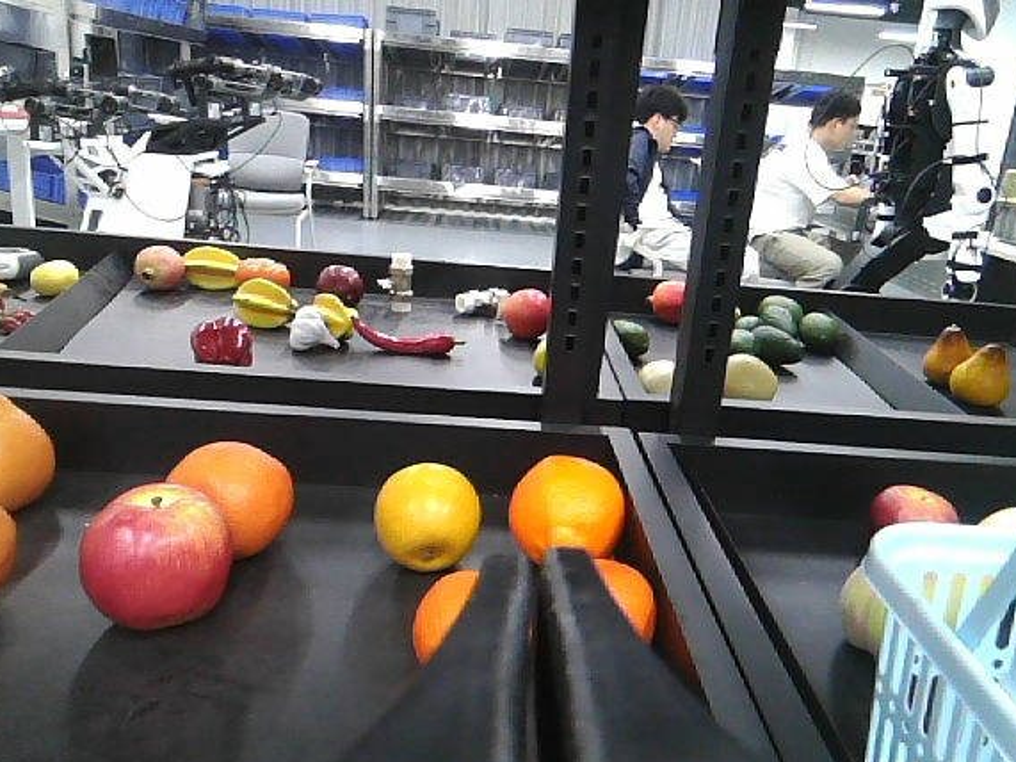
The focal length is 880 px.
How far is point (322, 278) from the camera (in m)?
1.45
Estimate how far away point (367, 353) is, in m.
1.24
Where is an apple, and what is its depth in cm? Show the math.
Location: (155, 552)
Opposite edges: (141, 487), (169, 626)
Span in the image = √((169 - 141)² + (626 - 487)²) = 142 px
Physical span ≈ 9.5 cm
Distance = focal length × physical span / span in the image = 880 × 9.5 / 142 = 58.9 cm
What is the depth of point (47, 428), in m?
0.80
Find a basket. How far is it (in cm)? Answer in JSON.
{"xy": [997, 746], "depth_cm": 34.5}
